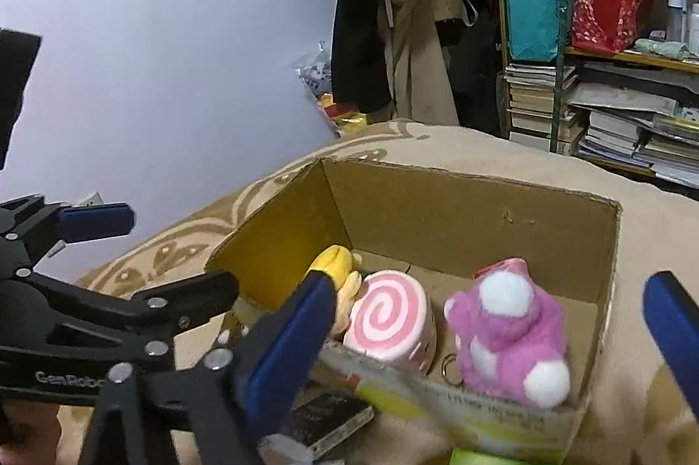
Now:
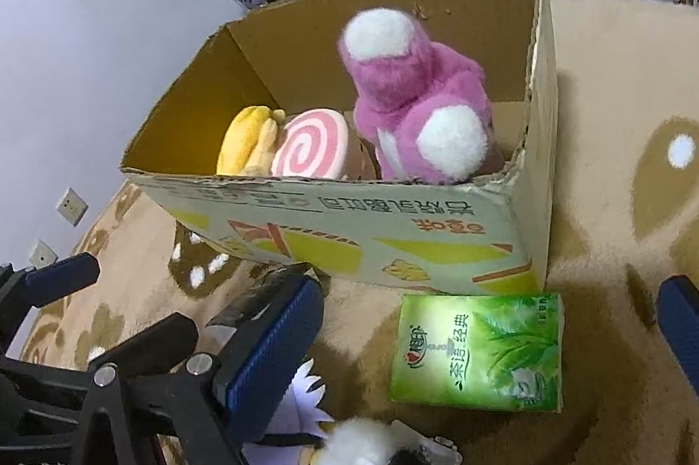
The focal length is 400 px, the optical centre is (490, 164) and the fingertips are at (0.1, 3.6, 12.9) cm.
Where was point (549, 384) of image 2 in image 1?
out of view
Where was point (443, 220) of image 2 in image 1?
[518, 421]
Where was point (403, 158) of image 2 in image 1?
[502, 379]
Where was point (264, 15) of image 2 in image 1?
[362, 167]
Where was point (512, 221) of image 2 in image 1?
[567, 430]
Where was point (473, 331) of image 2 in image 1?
out of view
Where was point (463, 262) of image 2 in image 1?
[515, 440]
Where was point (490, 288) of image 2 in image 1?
[525, 456]
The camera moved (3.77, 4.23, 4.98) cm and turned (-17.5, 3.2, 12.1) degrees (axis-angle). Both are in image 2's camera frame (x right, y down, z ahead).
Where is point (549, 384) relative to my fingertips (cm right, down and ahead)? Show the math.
In image 1: out of view, so can't triangulate
Depth by eye ≈ 14.0 cm
Right of the camera ≈ 2.4 cm
Down from the camera ≈ 8.8 cm
From the fingertips = (right, down, depth) - fingertips = (2.4, 8.8, 14.0) - (0.1, 3.6, 12.9) = (2.3, 5.2, 1.1) cm
Between the fingers? no
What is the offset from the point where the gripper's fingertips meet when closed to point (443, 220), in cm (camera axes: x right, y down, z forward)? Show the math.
In image 1: (518, 421)
Lens distortion: too large to triangulate
Depth by eye ≈ 13.1 cm
Right of the camera = (x - centre x) · depth / focal length = (443 - 490) · 13.1 / 400 = -1.5 cm
Down from the camera = (y - centre y) · depth / focal length = (220 - 164) · 13.1 / 400 = 1.8 cm
From the fingertips = (right, down, depth) - fingertips = (-1.5, 1.8, 13.1) - (0.1, 3.6, 12.9) = (-1.6, -1.8, 0.2) cm
Between the fingers? maybe
